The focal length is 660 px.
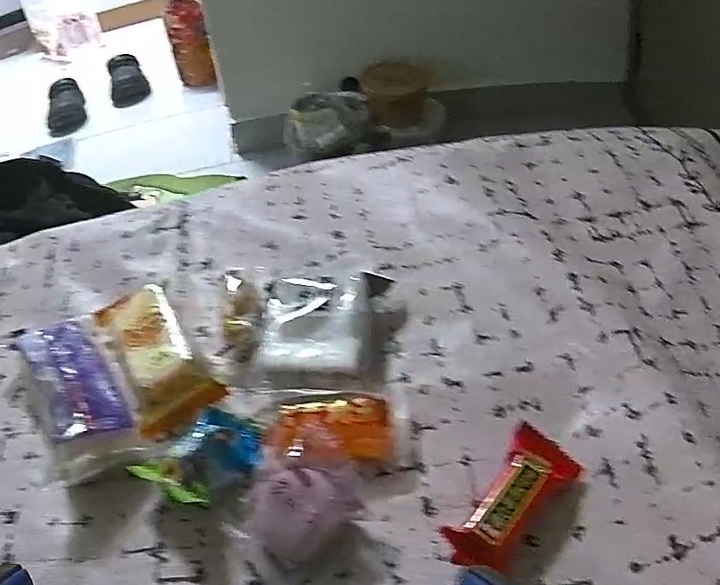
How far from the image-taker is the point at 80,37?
2100mm

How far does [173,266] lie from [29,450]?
14.9cm

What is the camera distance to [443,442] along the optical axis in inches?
11.37

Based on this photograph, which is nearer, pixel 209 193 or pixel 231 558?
pixel 231 558

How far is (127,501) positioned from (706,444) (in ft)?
0.865

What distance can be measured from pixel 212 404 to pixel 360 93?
3.530 ft

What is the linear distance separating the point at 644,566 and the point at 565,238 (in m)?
0.195

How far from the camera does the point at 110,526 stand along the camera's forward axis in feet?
0.901

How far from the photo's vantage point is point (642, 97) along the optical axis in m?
1.374

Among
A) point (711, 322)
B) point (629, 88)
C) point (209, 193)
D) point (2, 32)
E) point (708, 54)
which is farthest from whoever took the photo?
point (2, 32)

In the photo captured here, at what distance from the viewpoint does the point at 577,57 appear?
4.499 ft

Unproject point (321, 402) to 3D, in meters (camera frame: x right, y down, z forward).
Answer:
(-0.018, 0.050, 0.301)

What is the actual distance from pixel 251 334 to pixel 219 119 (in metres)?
1.311

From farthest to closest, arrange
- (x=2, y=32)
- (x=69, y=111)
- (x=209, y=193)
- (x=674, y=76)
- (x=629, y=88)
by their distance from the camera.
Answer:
(x=2, y=32)
(x=69, y=111)
(x=629, y=88)
(x=674, y=76)
(x=209, y=193)

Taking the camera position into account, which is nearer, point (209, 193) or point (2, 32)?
point (209, 193)

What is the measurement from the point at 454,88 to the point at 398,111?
20.7 cm

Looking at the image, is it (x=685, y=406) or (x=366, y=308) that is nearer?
(x=685, y=406)

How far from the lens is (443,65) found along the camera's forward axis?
135.9 centimetres

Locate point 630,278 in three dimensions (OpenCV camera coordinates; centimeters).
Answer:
(15.2, -1.3, 35.0)

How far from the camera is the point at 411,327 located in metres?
0.342

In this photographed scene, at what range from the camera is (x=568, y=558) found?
242 millimetres

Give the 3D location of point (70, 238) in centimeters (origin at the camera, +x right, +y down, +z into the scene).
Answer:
(-20.3, -4.4, 44.0)

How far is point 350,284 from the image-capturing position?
1.101 feet
